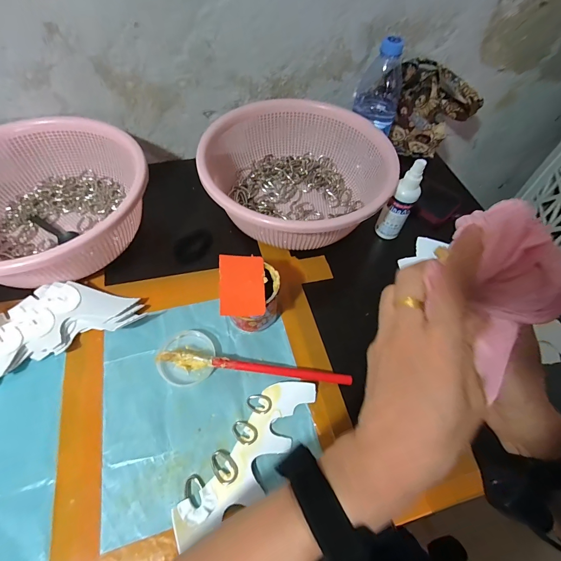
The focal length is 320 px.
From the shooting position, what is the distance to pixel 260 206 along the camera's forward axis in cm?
52.3

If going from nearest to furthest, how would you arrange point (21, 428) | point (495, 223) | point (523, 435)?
1. point (495, 223)
2. point (523, 435)
3. point (21, 428)

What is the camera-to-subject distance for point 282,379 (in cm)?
37.5

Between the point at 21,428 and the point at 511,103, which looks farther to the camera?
the point at 511,103

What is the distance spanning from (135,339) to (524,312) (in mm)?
392

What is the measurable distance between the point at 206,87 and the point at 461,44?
1.520ft

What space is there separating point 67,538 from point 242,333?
0.252 m

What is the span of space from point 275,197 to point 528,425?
0.438 m

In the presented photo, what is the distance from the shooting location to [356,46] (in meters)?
0.525

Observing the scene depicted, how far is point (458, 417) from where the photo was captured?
0.187 metres

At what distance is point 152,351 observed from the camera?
0.393m

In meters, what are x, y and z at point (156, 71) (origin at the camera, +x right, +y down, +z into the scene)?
(-0.186, -0.313, 0.484)

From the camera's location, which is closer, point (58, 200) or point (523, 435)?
point (523, 435)

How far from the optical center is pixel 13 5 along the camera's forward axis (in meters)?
0.386

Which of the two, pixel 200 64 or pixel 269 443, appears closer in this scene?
pixel 269 443

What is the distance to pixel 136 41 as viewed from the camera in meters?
0.446

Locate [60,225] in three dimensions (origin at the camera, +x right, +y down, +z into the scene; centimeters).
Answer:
(-33.4, -8.4, 49.0)

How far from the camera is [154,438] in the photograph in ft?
1.125

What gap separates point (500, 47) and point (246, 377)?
730 millimetres

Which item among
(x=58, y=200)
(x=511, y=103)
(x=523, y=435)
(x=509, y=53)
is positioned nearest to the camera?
(x=523, y=435)

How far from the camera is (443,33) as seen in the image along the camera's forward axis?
1.809 feet

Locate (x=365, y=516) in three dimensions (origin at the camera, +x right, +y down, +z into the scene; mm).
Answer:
(47, 131, 180)

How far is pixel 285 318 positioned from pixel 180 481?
0.212m
